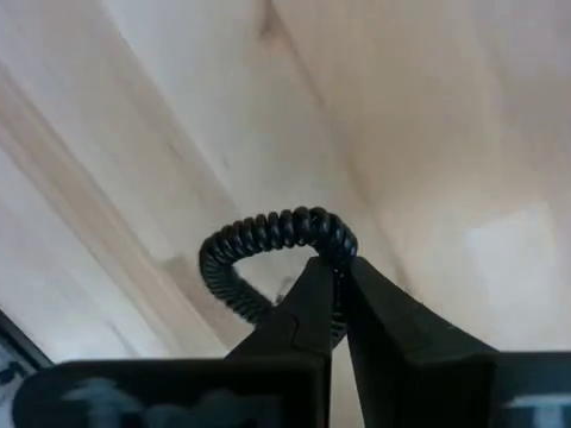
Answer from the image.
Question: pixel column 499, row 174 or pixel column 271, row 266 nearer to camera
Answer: pixel column 499, row 174

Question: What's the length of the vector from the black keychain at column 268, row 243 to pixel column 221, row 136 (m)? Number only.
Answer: 0.041

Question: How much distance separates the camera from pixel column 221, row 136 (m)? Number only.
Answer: 0.127

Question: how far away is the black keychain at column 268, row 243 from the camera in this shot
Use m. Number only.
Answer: 0.111

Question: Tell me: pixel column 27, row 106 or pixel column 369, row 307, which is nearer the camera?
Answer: pixel column 369, row 307

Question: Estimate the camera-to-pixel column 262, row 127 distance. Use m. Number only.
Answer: 0.123

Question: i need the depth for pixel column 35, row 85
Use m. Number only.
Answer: 0.136

